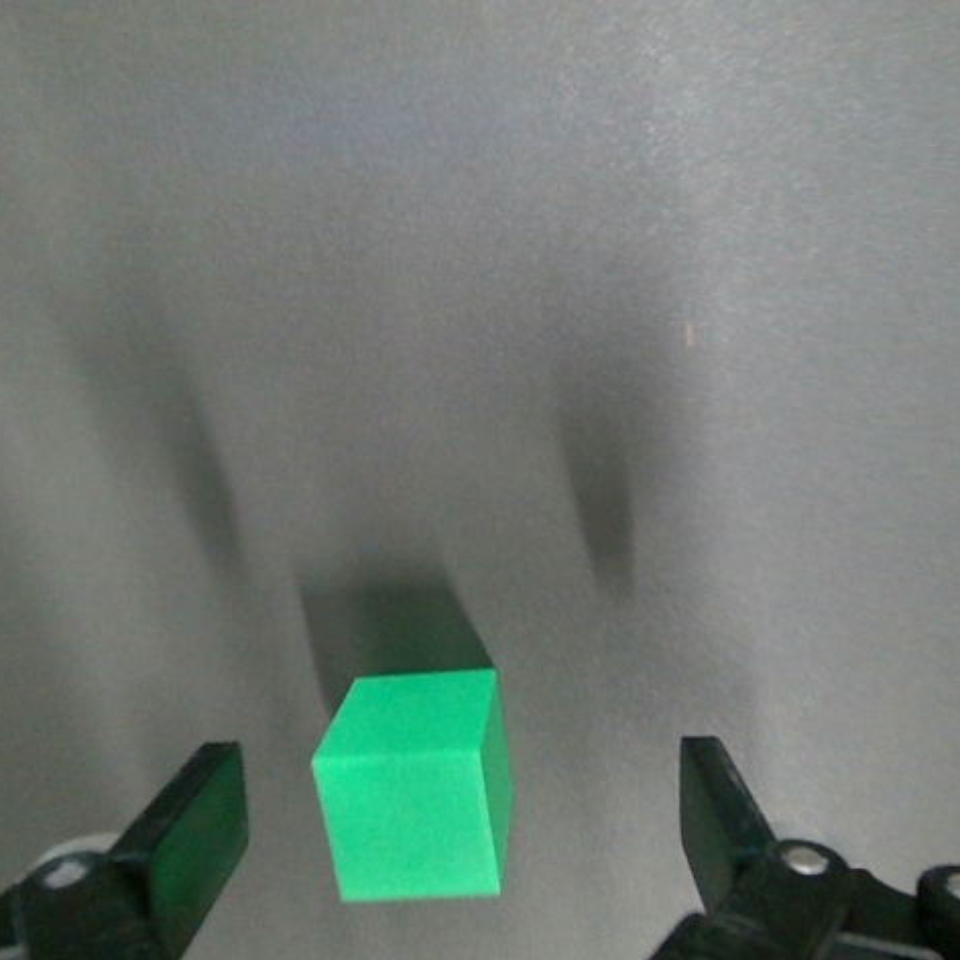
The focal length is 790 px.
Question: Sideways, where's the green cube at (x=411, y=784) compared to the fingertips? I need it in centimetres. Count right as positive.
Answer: -1.0

